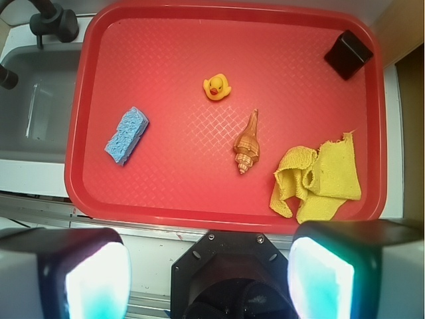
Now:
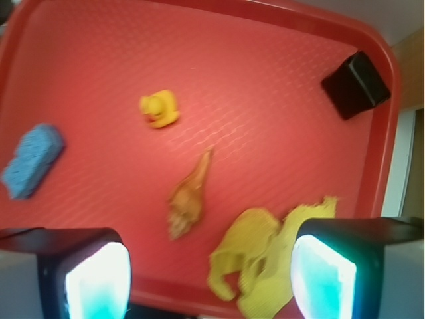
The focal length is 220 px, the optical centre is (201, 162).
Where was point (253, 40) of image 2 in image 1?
[272, 36]
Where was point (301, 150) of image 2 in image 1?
[320, 104]
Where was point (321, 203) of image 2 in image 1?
[342, 139]
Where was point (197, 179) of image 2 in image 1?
[252, 129]
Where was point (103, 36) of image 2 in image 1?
[167, 45]
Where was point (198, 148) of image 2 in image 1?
[247, 111]
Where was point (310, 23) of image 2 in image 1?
[309, 19]
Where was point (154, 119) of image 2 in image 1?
[216, 92]
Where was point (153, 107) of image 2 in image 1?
[216, 82]
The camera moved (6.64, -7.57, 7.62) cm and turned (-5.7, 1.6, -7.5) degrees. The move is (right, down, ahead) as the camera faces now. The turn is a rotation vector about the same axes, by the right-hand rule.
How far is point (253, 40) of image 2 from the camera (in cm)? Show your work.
Match in image 1: (272, 36)
Lens distortion: too large to triangulate
Depth ≈ 21.5 cm
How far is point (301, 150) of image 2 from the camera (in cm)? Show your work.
Match in image 1: (320, 104)
Lens distortion: small
Without the rotation = (320, 104) rotated by (5.7, -1.6, 7.5) degrees = (323, 97)
Disparity in y = 97 - 150 = -53 px
Pixels from centre = 97 - 162 = -65 px
Depth = (focal length · move down - pixels from centre · move ahead) / disparity = (220 · (-7.57) - (-65) · 7.62) / (-53) = (-1665.4 - (-495.3)) / (-53) = -1170.1 / (-53) = 22.1 cm
